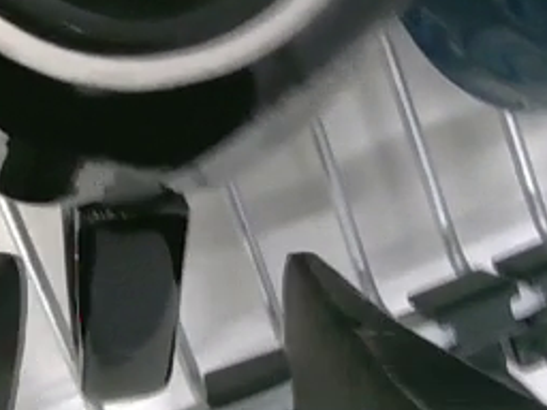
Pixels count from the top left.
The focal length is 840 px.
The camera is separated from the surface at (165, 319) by 0.124 m.
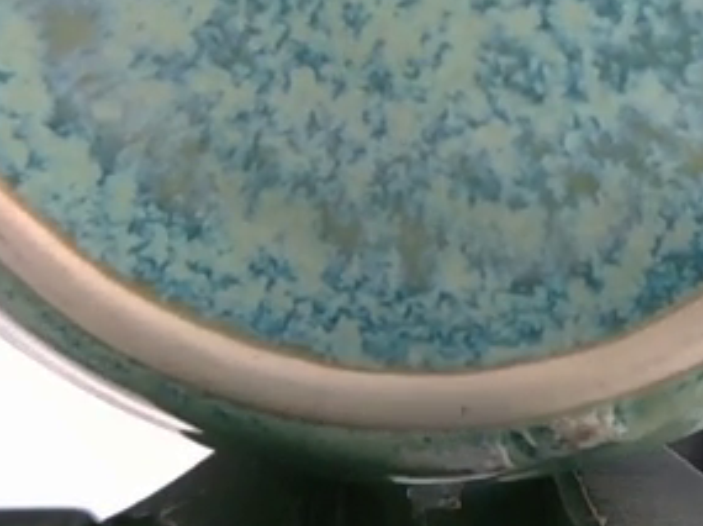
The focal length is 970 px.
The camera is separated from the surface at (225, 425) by 0.084 m.
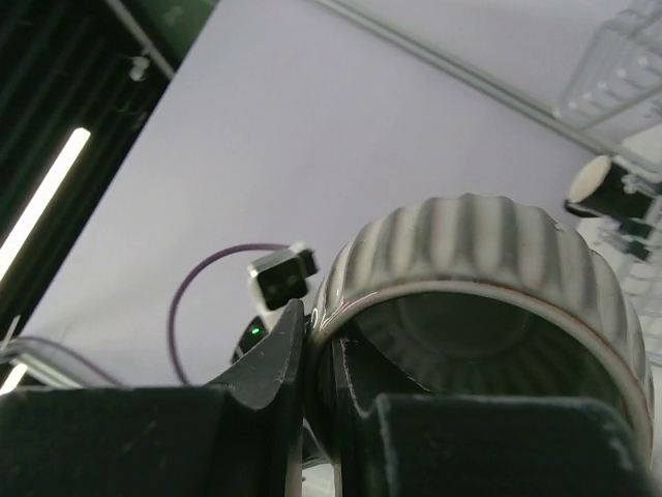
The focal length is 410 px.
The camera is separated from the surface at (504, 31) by 0.735 m.
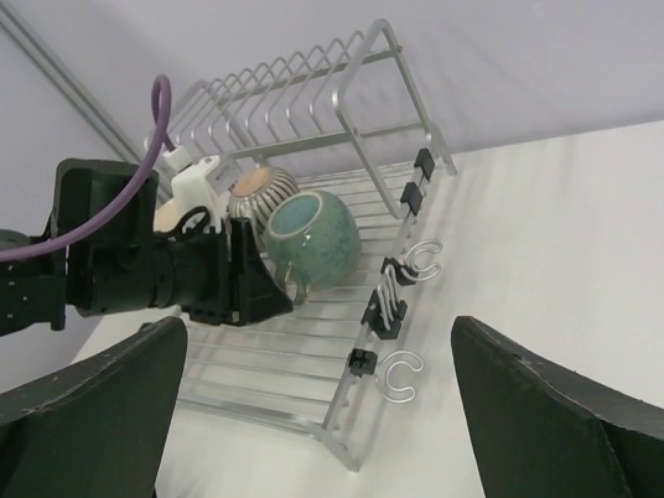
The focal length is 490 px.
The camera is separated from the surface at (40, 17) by 0.795 m.
